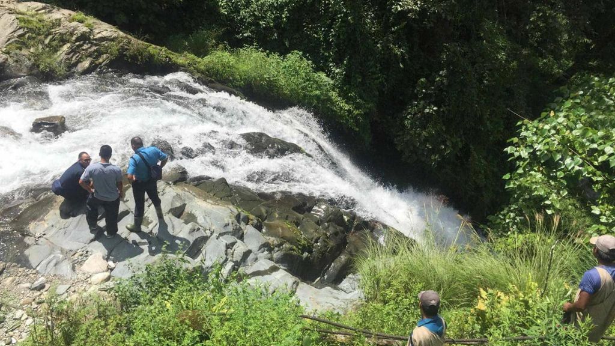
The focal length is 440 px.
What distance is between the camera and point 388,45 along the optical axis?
11.7 m

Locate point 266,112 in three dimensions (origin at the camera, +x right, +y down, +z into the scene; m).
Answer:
(-1.02, -1.54, 11.19)

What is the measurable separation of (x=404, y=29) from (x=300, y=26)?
3.24 meters

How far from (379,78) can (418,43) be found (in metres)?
1.57

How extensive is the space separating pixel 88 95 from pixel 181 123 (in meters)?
2.31

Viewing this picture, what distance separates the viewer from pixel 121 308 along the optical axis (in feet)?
15.1

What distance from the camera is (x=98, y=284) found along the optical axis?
543cm

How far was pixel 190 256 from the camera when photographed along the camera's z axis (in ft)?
20.3

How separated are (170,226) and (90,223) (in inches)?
41.6

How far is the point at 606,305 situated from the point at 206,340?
3181mm

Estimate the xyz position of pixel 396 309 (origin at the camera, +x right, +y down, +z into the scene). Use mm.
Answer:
(960, 1475, 4816)

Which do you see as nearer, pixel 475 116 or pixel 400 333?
pixel 400 333

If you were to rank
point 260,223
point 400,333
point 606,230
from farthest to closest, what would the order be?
point 260,223
point 606,230
point 400,333

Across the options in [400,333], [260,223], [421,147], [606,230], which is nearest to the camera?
[400,333]

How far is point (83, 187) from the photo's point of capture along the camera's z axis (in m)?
6.04

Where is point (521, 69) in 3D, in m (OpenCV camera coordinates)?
(6.23, -3.02, 12.95)

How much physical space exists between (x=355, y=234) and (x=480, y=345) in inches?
191

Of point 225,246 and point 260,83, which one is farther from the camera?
point 260,83

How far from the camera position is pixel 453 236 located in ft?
33.1

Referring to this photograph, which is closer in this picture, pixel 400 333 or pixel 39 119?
pixel 400 333

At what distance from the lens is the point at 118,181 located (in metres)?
5.96

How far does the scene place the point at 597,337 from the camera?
11.6 ft

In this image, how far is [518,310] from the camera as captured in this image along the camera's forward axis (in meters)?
4.04
